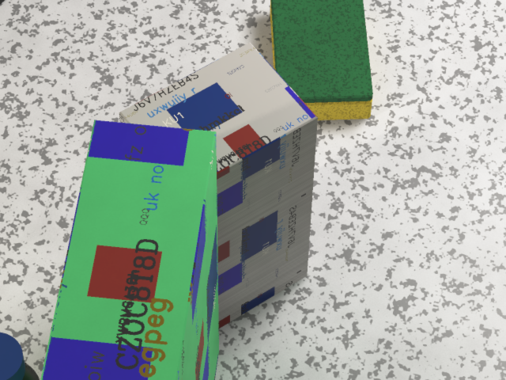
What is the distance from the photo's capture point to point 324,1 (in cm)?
114.8

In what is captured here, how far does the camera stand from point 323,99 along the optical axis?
1.103 metres

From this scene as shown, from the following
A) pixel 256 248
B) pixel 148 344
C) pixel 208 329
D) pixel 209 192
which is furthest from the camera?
pixel 256 248

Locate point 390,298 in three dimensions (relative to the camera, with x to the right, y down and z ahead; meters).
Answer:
(0.084, 0.066, 1.048)

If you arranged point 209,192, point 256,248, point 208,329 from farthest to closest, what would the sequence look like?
point 256,248 > point 208,329 > point 209,192

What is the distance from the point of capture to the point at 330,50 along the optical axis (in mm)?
1124

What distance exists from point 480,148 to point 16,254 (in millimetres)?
305

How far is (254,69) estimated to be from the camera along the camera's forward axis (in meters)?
0.940

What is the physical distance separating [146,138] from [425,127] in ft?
1.070

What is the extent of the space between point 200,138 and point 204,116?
0.082 metres

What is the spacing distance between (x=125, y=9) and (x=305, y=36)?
0.132m

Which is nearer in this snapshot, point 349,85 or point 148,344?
point 148,344

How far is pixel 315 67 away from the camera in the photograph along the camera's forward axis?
111.6 centimetres

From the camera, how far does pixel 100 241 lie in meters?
0.806

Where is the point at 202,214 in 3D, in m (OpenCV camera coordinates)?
(-0.024, 0.012, 0.816)

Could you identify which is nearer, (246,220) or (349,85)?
(246,220)

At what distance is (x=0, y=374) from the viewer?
0.875 metres

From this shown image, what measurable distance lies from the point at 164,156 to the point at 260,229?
153 mm

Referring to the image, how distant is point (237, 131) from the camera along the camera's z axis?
91.6 cm

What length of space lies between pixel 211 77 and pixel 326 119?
19.8 cm

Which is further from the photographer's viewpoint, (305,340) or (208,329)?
(305,340)

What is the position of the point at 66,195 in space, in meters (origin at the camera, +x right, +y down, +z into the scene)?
(-0.118, 0.003, 1.089)

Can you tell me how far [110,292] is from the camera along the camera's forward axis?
2.594ft
